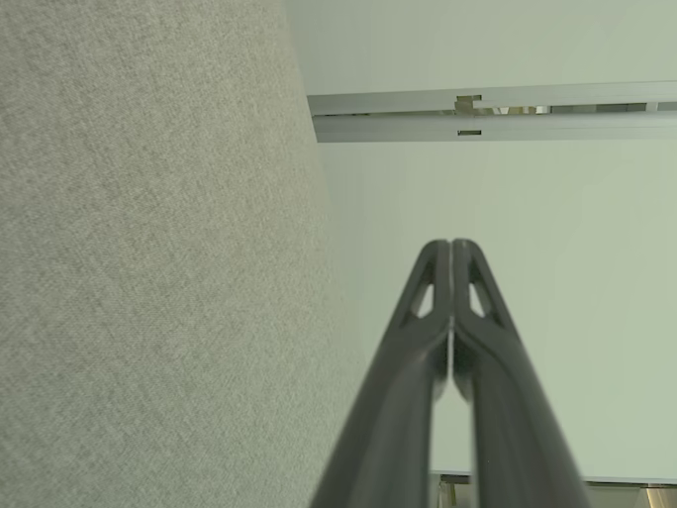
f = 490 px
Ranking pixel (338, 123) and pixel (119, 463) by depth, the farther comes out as pixel (338, 123).
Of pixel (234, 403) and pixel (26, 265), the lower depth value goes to pixel (26, 265).
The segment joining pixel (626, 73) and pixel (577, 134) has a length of 10.3 centimetres.
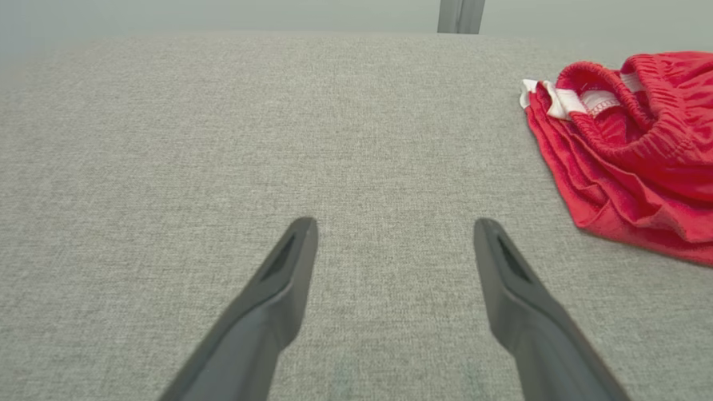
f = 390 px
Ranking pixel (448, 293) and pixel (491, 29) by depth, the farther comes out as pixel (491, 29).
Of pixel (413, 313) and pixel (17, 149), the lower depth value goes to pixel (413, 313).
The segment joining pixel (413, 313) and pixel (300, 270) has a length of 8.6 centimetres.
